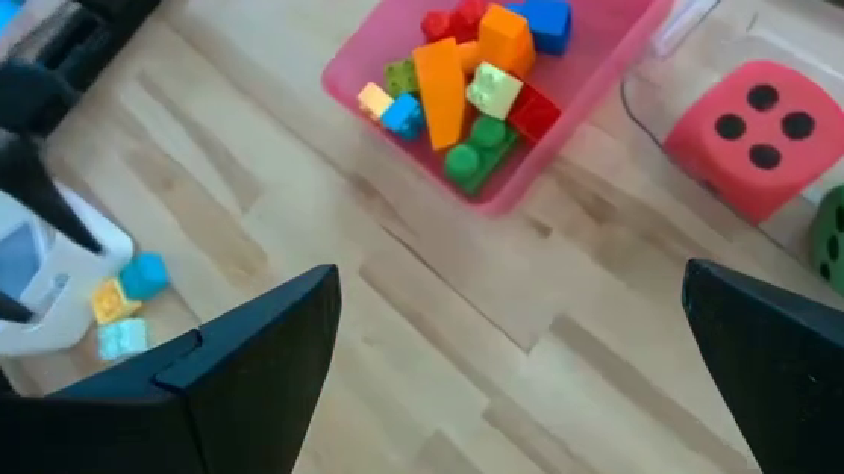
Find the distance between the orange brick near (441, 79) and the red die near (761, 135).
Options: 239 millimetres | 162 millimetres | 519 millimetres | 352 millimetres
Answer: 239 millimetres
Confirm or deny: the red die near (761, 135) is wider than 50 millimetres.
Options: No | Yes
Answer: Yes
